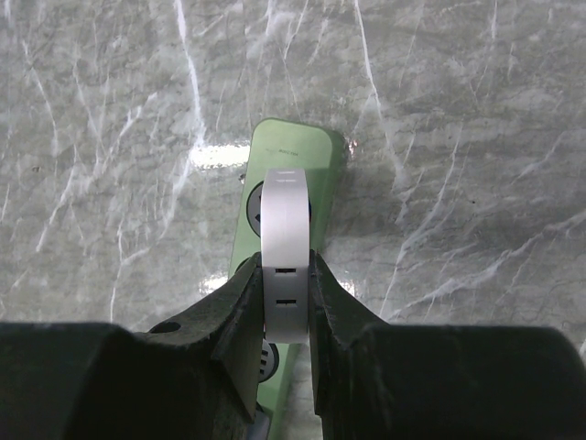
which is nearer, point (x=183, y=123) or point (x=555, y=134) point (x=555, y=134)
which is nearer, point (x=161, y=140) or point (x=554, y=30) point (x=554, y=30)
which is nearer, point (x=92, y=344) or point (x=237, y=194) point (x=92, y=344)
